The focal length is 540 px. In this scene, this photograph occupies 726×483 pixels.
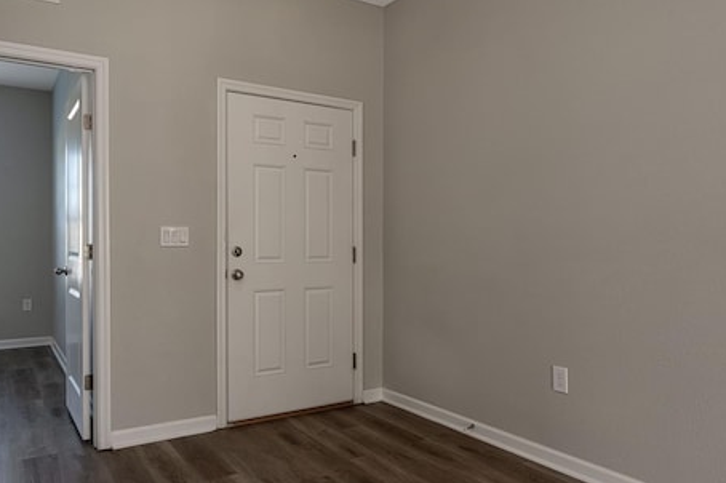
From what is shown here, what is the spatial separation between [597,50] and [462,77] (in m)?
0.89

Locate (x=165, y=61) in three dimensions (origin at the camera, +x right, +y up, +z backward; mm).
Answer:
(-1147, 1042, -3122)

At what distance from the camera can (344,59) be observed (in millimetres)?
3803

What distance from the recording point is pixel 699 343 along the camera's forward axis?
2.19 metres

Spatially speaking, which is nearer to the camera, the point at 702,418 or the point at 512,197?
the point at 702,418

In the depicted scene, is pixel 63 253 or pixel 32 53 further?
pixel 63 253

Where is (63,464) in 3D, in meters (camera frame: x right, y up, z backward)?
(-1.53, -1.14, -2.72)

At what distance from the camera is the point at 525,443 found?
287 centimetres

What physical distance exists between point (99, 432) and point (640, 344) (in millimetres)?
2757

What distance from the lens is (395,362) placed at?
12.6 ft

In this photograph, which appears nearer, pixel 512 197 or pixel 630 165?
pixel 630 165

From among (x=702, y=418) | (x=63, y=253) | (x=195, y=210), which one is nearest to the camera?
(x=702, y=418)

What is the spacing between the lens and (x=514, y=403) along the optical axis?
2950 mm

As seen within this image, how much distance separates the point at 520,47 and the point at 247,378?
2520 millimetres

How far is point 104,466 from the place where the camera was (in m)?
2.70

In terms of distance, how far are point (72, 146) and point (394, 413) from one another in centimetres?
276

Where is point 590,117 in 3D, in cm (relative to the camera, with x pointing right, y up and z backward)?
(108, 59, -259)

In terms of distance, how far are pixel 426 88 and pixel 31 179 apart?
469 centimetres

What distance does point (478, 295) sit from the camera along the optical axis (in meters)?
3.18

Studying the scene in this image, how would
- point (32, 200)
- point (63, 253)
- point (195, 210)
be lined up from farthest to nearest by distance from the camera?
point (32, 200) → point (63, 253) → point (195, 210)

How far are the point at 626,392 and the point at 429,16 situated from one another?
8.26 feet

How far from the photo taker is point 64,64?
2860mm

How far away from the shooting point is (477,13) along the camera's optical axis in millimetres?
3198
